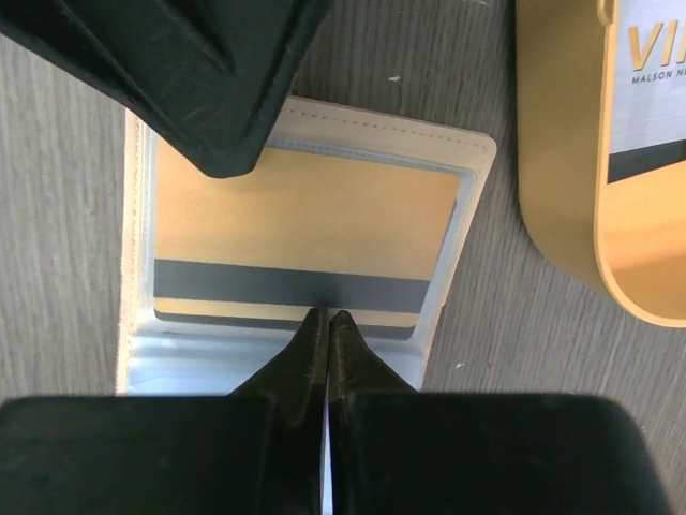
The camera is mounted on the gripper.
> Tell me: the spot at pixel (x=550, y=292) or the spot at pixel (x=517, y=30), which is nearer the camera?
spot at pixel (x=517, y=30)
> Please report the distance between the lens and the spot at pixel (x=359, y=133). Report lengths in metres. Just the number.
0.131
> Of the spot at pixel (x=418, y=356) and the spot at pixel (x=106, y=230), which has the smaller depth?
spot at pixel (x=106, y=230)
